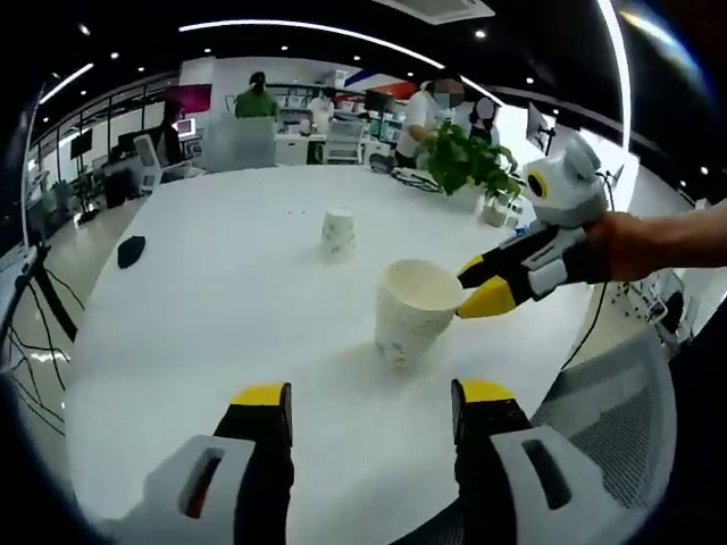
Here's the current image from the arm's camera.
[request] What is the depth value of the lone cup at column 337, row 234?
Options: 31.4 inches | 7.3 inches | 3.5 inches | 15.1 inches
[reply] 15.1 inches
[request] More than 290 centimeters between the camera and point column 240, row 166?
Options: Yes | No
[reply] No
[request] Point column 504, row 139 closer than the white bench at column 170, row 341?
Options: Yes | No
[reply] No
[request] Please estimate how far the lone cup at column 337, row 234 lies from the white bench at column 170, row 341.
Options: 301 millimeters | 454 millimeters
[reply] 301 millimeters
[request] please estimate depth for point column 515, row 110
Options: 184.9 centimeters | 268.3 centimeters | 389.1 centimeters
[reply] 389.1 centimeters
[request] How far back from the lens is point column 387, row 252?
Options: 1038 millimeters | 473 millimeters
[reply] 473 millimeters
